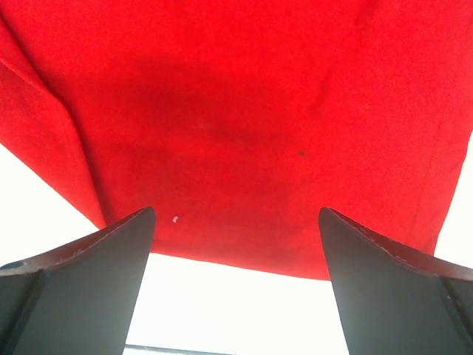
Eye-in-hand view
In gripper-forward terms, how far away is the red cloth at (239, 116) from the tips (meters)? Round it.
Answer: 0.07 meters forward.
